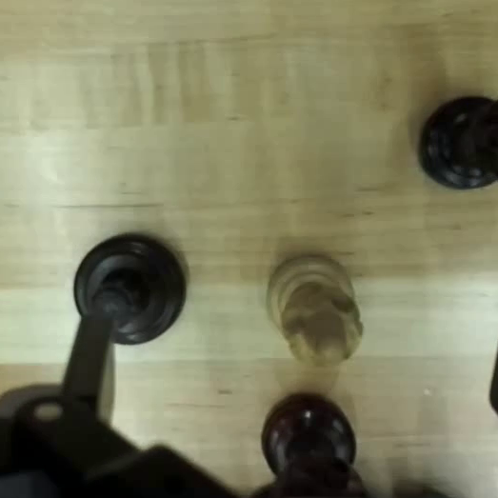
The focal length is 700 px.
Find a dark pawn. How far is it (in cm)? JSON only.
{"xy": [489, 139], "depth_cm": 17.1}
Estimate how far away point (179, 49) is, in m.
0.221
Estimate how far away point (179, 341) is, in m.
0.234
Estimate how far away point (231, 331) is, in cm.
23.2
